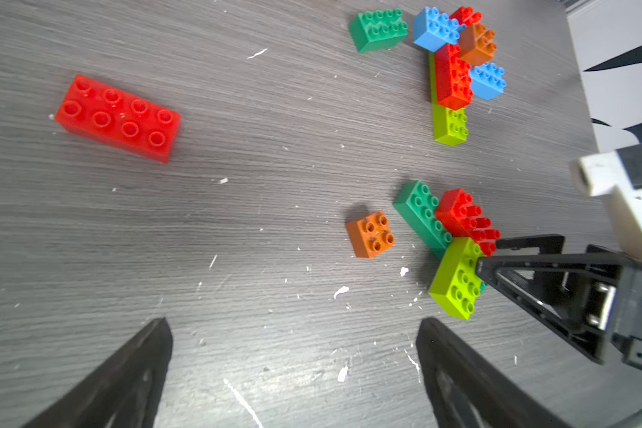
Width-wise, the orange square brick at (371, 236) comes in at 4 cm.
